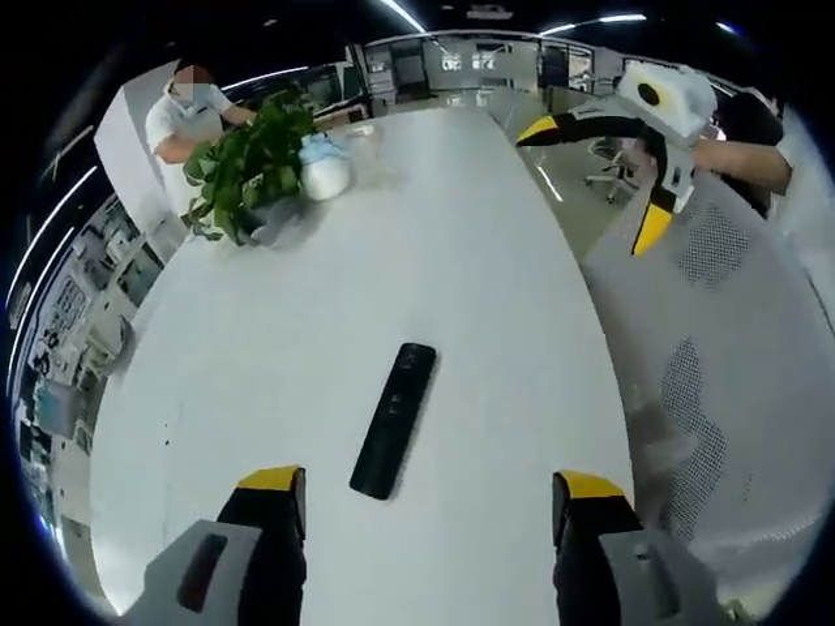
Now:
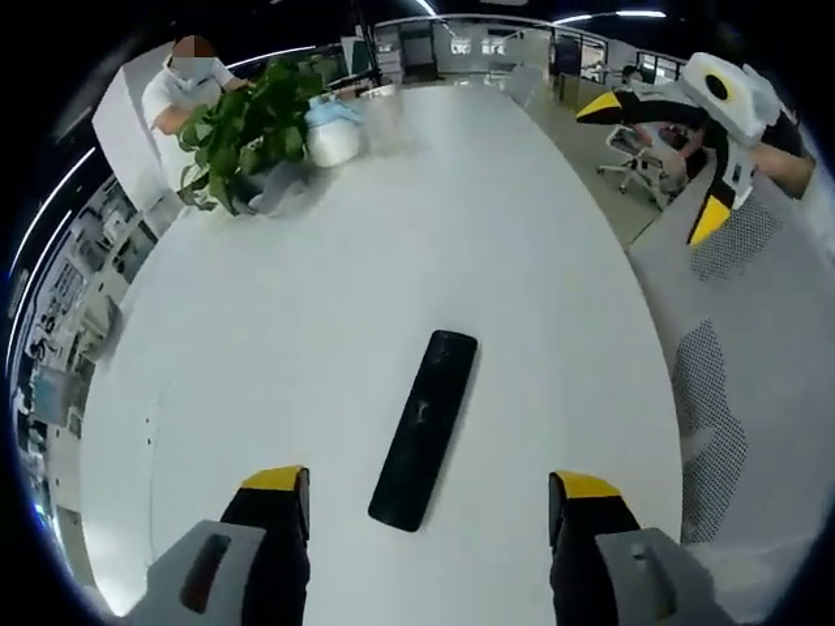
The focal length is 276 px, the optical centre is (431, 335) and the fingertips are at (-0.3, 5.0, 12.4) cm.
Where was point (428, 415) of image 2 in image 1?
[398, 407]
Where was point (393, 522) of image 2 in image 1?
[369, 493]
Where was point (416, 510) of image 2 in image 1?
[387, 483]
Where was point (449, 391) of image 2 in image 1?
[413, 390]
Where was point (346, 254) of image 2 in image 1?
[336, 282]
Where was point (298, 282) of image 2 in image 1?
[296, 306]
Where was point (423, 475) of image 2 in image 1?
[392, 457]
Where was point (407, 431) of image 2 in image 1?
[381, 420]
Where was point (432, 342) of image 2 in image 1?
[401, 352]
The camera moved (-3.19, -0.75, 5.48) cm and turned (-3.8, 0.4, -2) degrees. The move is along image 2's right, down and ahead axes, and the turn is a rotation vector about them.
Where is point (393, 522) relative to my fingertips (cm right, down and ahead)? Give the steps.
In image 1: (369, 493)
Lens distortion: too large to triangulate
Estimated depth ≈ 15.0 cm
Right of the camera ≈ -2.5 cm
Down from the camera ≈ 12.2 cm
From the fingertips = (right, down, depth) - fingertips = (-2.5, 12.2, 15.0) - (-0.3, 5.0, 12.4) = (-2.2, 7.2, 2.6) cm
Would the fingertips close on that exact spot? no
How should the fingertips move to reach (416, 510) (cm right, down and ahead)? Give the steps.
In image 1: (387, 483)
Lens distortion: too large to triangulate
Estimated depth ≈ 15.4 cm
Right of the camera ≈ -0.9 cm
Down from the camera ≈ 11.4 cm
From the fingertips = (right, down, depth) - fingertips = (-0.9, 11.4, 15.4) - (-0.3, 5.0, 12.4) = (-0.6, 6.4, 3.0) cm
Would the fingertips close on that exact spot? no
